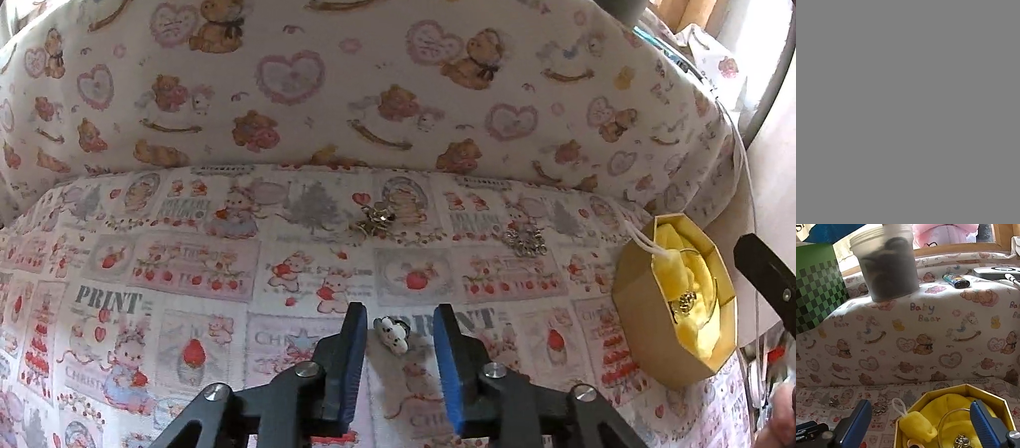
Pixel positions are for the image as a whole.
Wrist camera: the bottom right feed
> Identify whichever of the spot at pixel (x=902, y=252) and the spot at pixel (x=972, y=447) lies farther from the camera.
The spot at pixel (x=902, y=252).
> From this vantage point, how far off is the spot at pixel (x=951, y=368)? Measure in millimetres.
246 mm.
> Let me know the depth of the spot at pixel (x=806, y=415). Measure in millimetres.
242 mm.
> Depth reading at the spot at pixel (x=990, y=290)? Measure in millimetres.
179 mm.
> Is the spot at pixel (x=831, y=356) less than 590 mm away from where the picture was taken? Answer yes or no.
Yes.
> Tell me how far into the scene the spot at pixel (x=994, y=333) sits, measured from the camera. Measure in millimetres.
200 mm.
